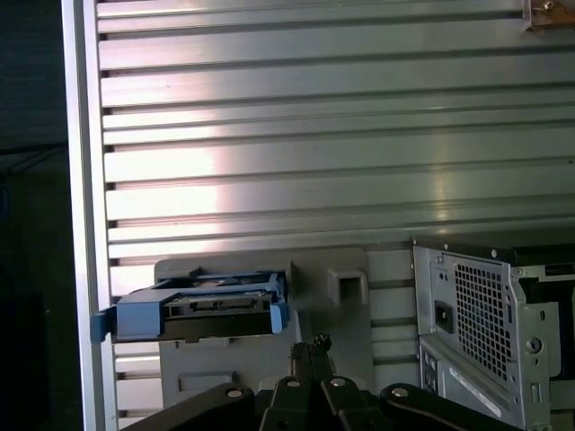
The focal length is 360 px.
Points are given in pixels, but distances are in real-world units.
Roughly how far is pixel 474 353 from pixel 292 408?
0.775 feet

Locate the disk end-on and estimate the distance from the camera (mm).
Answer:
(216, 306), 217 mm

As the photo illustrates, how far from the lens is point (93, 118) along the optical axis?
1.215ft

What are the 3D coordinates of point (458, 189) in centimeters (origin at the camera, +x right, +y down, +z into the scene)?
(17.9, -3.1, 37.1)

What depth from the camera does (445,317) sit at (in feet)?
1.068

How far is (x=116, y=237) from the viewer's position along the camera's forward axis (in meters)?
0.369

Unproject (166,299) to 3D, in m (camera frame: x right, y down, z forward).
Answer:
(-0.076, 0.051, 0.224)

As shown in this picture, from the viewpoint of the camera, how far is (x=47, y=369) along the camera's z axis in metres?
1.184

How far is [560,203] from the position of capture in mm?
371

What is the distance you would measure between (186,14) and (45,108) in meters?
1.135

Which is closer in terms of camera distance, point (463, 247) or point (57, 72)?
point (463, 247)

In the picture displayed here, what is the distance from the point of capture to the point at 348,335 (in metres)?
0.363

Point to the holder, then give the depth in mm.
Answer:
(332, 279), 333 mm

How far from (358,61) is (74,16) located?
30.4cm

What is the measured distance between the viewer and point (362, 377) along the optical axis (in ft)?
1.189

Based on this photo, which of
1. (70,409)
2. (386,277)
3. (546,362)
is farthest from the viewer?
(70,409)

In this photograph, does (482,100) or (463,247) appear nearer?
(463,247)

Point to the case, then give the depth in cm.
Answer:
(485, 324), 25.7 cm

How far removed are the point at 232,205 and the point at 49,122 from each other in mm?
1188

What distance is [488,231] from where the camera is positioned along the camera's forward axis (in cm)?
37.1
